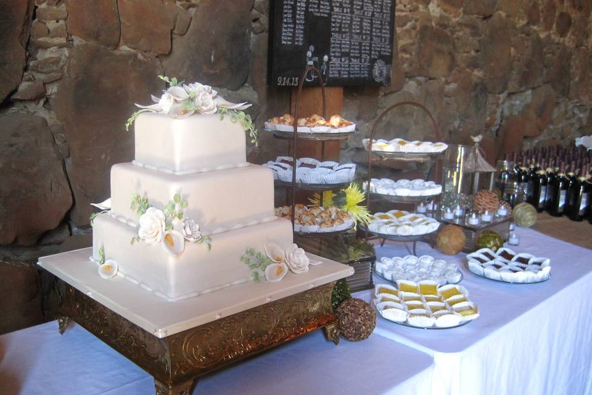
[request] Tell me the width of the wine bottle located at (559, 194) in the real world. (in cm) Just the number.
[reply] 6.7
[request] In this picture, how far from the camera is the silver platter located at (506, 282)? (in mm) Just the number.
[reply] 2702
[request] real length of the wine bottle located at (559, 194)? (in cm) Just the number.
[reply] 24.1
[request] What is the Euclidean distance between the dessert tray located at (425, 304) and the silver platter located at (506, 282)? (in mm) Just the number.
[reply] 416
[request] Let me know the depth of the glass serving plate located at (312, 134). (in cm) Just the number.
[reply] 259.8
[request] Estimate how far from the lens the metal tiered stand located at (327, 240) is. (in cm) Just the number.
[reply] 270.9
